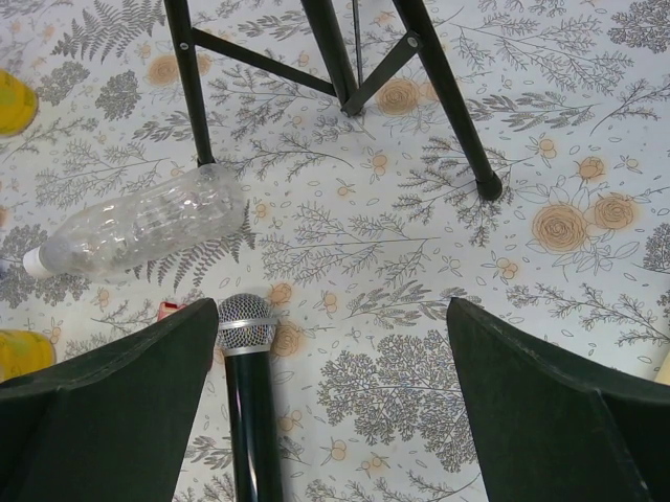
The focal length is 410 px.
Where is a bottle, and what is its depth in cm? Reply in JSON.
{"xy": [115, 235], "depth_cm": 34.8}
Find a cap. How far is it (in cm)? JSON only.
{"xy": [34, 266], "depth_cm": 37.7}
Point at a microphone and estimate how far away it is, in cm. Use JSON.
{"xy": [247, 324], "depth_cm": 30.8}
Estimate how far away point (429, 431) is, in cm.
30.7
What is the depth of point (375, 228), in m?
0.35
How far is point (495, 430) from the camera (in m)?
0.11
